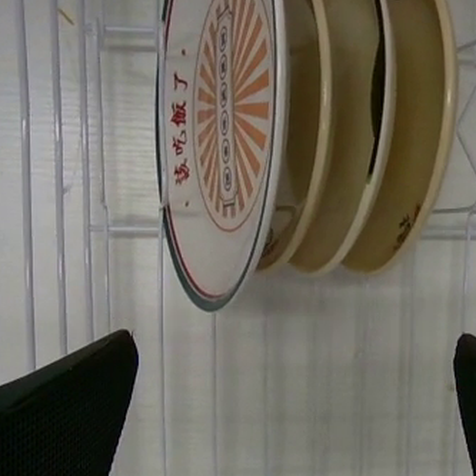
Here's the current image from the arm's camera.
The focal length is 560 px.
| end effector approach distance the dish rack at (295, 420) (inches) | 3.2 |
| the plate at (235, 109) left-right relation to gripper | left |
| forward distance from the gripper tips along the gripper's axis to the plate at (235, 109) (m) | 0.122 |
